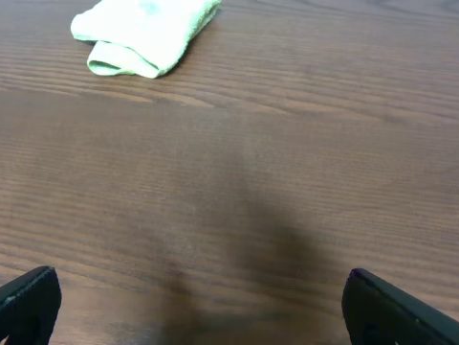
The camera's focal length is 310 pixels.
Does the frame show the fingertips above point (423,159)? no
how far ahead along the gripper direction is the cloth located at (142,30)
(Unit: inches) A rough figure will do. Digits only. 12
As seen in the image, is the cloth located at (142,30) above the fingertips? yes
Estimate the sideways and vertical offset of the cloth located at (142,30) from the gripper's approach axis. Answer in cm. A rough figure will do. left 6 and up 6
